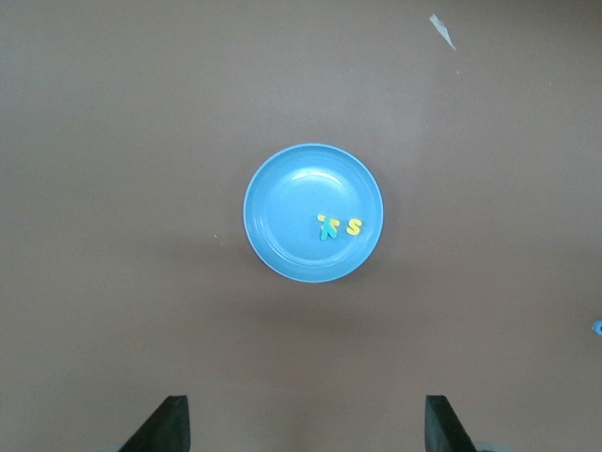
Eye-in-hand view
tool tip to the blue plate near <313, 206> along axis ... 0.430 m
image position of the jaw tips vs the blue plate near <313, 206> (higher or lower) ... lower
